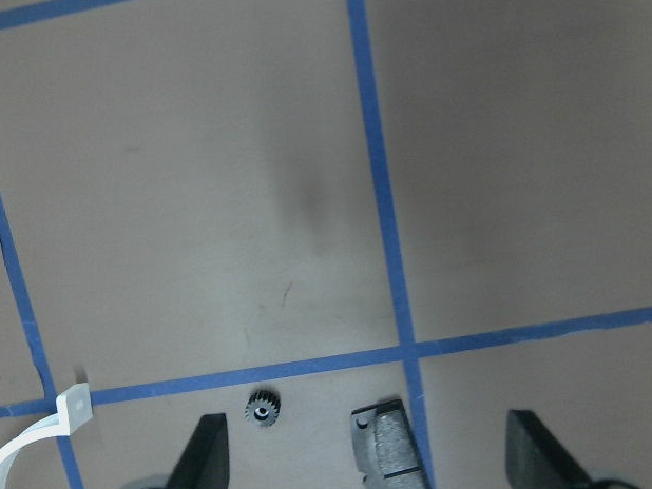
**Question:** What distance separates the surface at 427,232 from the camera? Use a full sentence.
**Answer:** From the viewpoint of this photo, the surface at 427,232 is 30.9 centimeters away.

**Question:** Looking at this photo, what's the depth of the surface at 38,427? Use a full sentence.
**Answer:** Looking through the camera, the surface at 38,427 is about 33.5 centimeters away.

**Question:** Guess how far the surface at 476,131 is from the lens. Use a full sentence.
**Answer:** From the viewpoint of this photo, the surface at 476,131 is 29.6 centimeters away.

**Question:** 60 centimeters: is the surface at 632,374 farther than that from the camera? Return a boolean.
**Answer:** false

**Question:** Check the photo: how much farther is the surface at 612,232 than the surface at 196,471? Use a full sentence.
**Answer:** In this image, the surface at 612,232 is behind the surface at 196,471 by roughly 18.7 centimeters.

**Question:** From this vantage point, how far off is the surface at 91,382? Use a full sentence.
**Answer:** The camera sees the surface at 91,382 at a depth of 34.2 centimeters.

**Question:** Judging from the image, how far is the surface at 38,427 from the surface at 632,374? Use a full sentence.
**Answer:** The direct distance between the surface at 38,427 and the surface at 632,374 works out to 40.1 centimeters.

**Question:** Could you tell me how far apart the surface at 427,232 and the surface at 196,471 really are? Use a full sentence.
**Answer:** The vector from the surface at 427,232 to the surface at 196,471 has a length of 22.5 centimeters.

